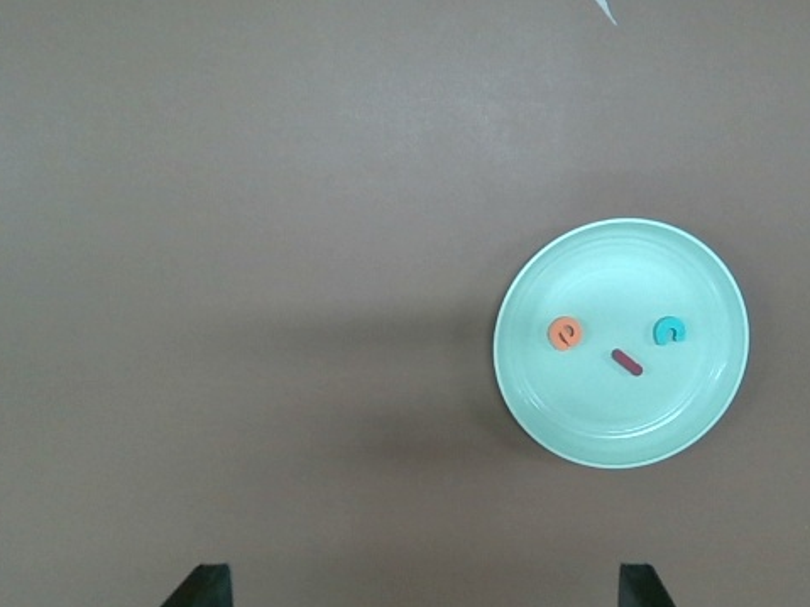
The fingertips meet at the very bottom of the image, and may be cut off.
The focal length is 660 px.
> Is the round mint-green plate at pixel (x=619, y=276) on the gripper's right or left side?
Right
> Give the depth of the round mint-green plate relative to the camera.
Around 0.510 m
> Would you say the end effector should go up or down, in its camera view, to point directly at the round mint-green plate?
Up
